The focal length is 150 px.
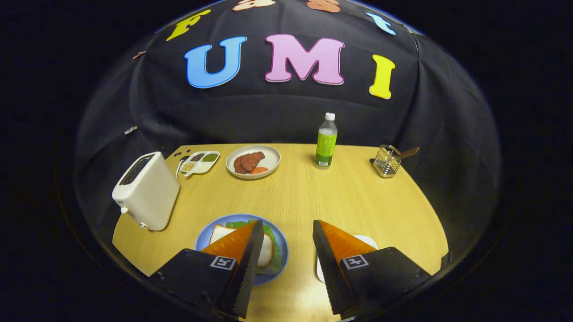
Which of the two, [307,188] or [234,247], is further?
[307,188]

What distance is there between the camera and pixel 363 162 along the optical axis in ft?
1.812

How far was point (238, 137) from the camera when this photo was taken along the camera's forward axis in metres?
0.697

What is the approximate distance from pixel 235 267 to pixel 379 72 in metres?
0.869

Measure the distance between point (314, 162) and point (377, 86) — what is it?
0.555m

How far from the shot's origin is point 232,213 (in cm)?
34.1

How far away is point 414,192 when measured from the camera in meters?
0.380

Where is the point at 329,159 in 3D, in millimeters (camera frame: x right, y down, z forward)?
(133, -27, 488)

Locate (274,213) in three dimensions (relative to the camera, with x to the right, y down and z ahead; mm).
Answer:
(-40, 133, 349)

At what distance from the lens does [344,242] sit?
9.7 centimetres

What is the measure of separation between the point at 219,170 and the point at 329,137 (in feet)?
1.345

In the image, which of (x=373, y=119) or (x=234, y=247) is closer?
(x=234, y=247)

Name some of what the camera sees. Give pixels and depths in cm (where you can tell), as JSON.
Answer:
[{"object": "white toaster", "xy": [146, 189]}, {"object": "white tray", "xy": [367, 241]}, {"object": "green bottle", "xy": [326, 142], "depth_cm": 44.6}, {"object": "blue plate", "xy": [281, 236], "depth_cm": 26.9}, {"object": "utensil", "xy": [389, 159], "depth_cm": 43.7}, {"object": "wooden table", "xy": [339, 197], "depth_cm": 39.6}]

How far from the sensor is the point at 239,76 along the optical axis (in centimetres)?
49.7

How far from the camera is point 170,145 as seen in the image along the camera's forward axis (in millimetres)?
702

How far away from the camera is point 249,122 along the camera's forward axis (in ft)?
2.131

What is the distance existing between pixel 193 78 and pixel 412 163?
1353 mm

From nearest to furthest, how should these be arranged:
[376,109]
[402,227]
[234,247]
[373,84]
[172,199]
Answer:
[234,247], [402,227], [172,199], [373,84], [376,109]
